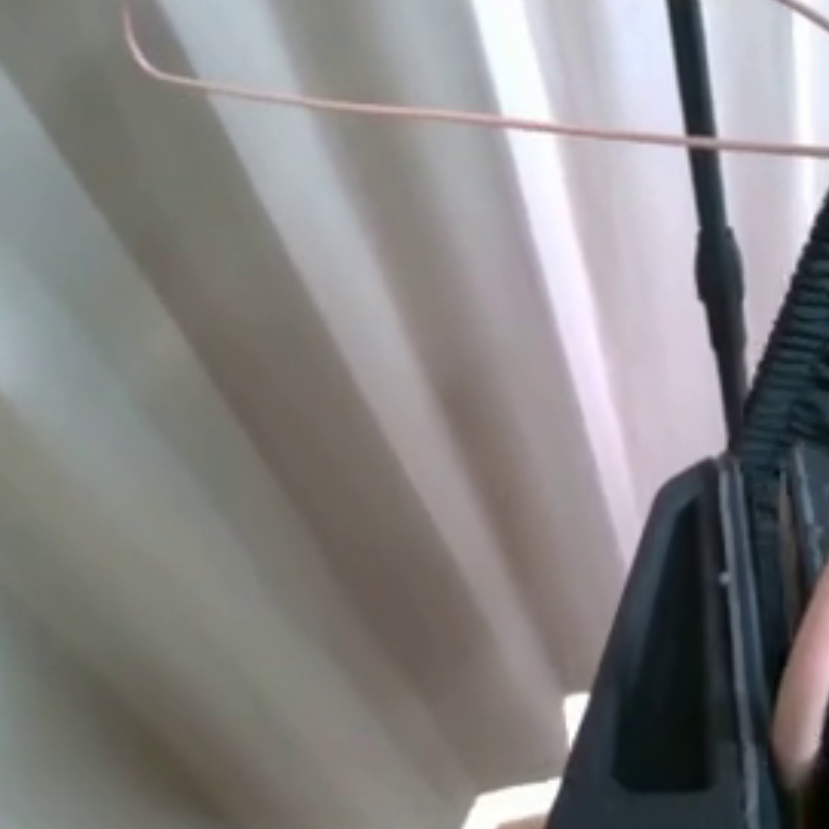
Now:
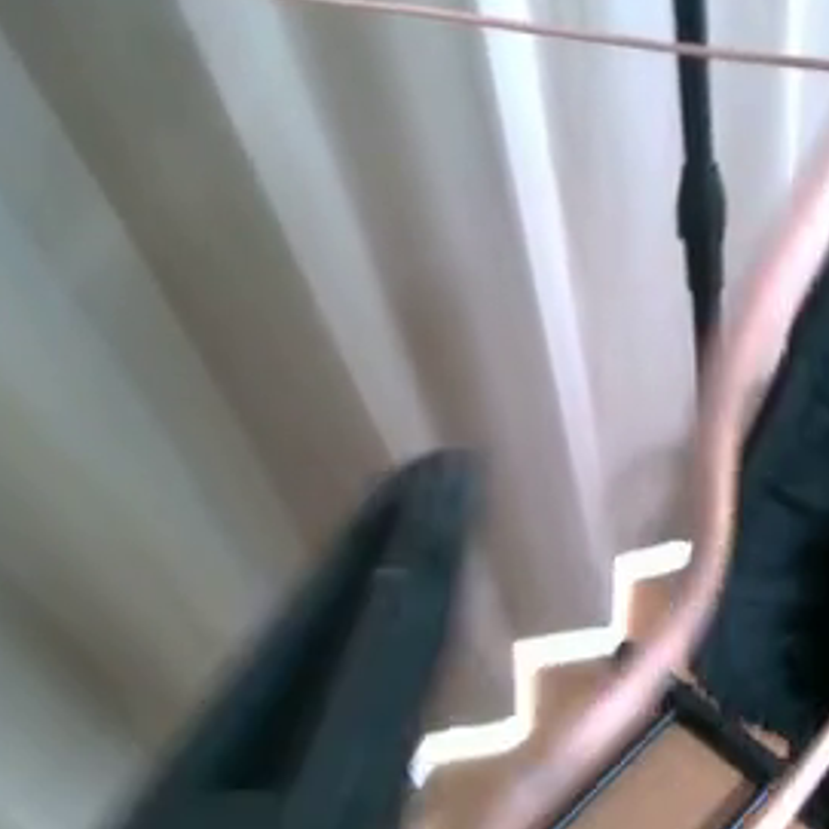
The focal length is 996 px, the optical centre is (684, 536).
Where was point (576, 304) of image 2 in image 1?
[607, 369]
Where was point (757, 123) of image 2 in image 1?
[770, 177]
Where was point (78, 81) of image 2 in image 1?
[133, 201]
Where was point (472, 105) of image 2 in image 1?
[497, 190]
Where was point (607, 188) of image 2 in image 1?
[630, 257]
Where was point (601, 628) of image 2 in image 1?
hidden
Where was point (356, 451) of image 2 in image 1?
[404, 524]
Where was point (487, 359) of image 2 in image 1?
[525, 428]
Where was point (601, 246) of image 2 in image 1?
[628, 312]
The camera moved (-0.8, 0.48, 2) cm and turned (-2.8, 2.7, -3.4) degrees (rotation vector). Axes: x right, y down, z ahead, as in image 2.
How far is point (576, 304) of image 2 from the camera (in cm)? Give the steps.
Same point in image 1: (607, 369)
Lens distortion: small
Corrected for the turn = (607, 369) rotated by (2.8, -2.7, 3.4) degrees = (570, 312)
Shift in y = 312 - 304 = 8 px, too small to triangulate
Estimated depth ≈ 101.7 cm
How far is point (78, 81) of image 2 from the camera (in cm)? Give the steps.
Same point in image 1: (133, 201)
Lens distortion: too large to triangulate
Estimated depth ≈ 61.5 cm
